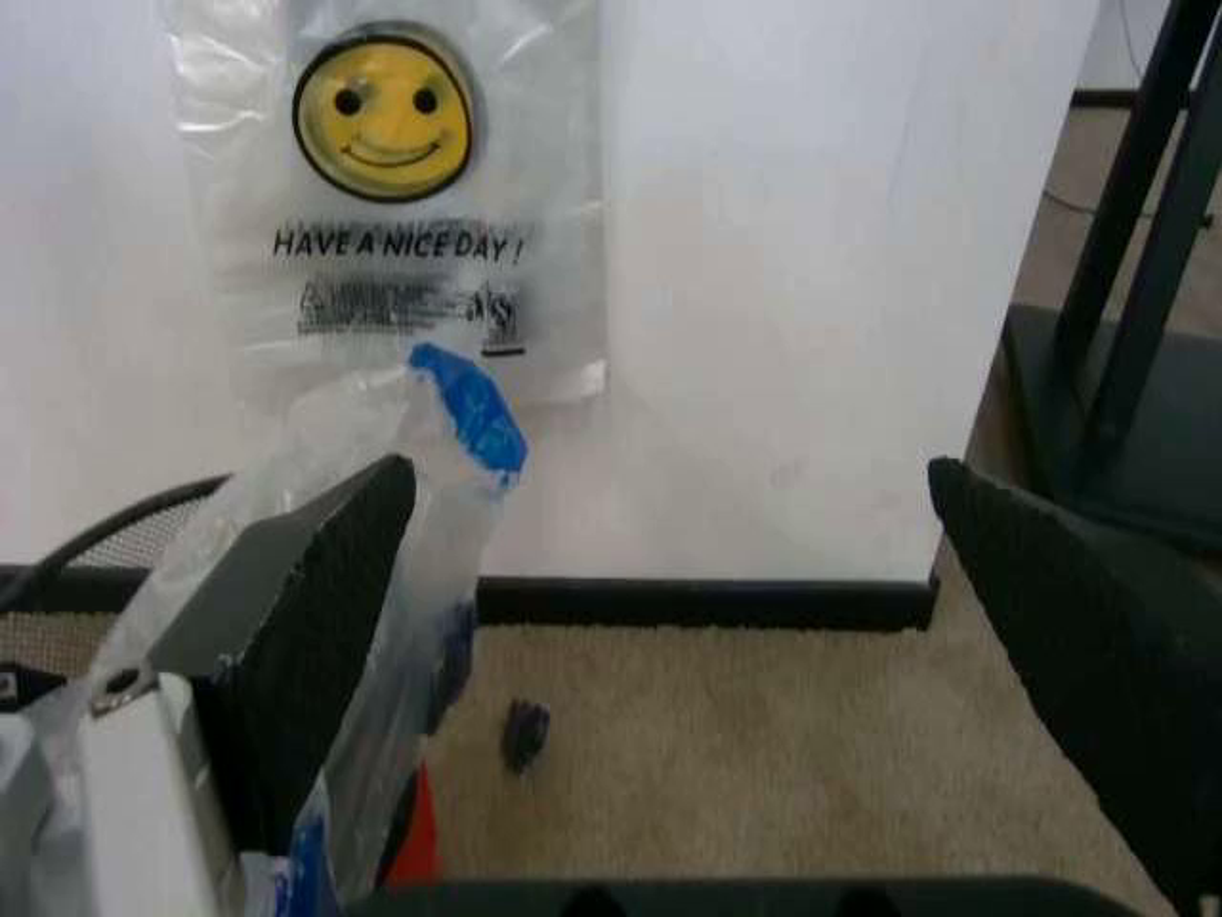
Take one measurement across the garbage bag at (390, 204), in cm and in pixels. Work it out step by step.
Real size ≈ 30.5 cm
Opposite edges: (205, 204), (600, 204)
Size in the image = 600 - 205 = 395 px
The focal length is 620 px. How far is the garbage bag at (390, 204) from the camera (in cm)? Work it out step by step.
Depth = focal length · real size / size in the image = 620 · 30.5 / 395 = 47.9 cm
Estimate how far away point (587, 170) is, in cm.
47.0
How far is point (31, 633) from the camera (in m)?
0.687
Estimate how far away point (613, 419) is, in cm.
57.2
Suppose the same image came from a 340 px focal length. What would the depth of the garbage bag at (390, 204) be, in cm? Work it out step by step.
Depth = focal length · real size / size in the image = 340 · 30.5 / 395 = 26.3 cm
